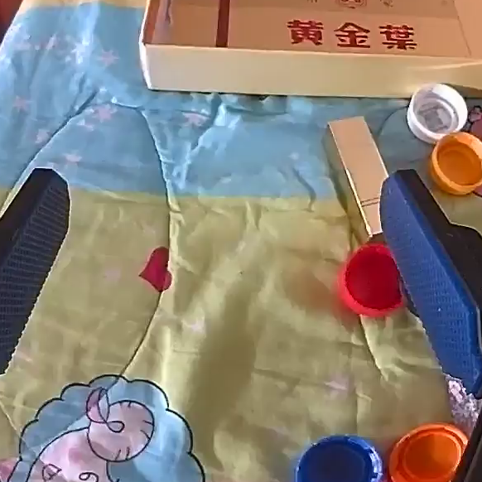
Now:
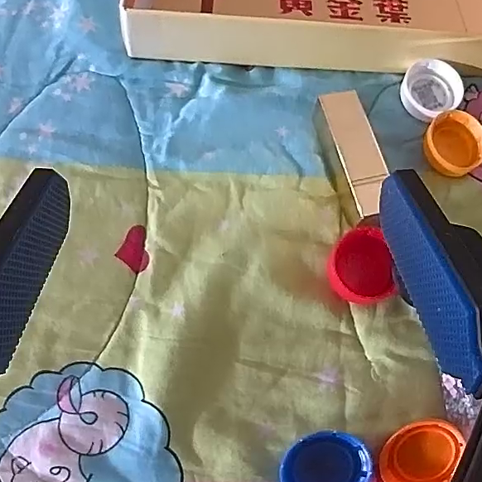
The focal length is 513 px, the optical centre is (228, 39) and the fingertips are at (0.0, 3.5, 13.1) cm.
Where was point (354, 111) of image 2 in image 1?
[362, 135]
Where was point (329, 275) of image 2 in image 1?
[340, 290]
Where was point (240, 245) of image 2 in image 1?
[256, 263]
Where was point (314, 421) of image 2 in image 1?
[326, 427]
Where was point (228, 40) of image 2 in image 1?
[243, 71]
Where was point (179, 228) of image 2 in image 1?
[199, 248]
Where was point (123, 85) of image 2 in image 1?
[144, 116]
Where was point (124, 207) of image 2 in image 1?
[146, 230]
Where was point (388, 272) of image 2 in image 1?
[396, 286]
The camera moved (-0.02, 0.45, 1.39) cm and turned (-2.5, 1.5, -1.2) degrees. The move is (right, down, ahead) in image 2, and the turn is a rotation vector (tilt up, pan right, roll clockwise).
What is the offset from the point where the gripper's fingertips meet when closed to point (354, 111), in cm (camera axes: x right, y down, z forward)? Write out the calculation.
Match in image 1: (362, 135)
Lens distortion: too large to triangulate
Depth by eye ≈ 21.7 cm
Right of the camera ≈ 5.5 cm
Down from the camera ≈ 3.1 cm
Offset = (right, down, depth) - fingertips = (5.5, 3.1, 21.7) - (0.0, 3.5, 13.1) = (5.5, -0.4, 8.6) cm
Would the fingertips close on that exact spot? no
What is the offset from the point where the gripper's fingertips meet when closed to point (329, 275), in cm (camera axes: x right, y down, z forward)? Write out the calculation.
Match in image 1: (340, 290)
Lens distortion: too large to triangulate
Depth by eye ≈ 18.1 cm
Right of the camera ≈ 3.9 cm
Down from the camera ≈ 9.1 cm
Offset = (right, down, depth) - fingertips = (3.9, 9.1, 18.1) - (0.0, 3.5, 13.1) = (3.9, 5.6, 5.0) cm
Would the fingertips close on that exact spot? no
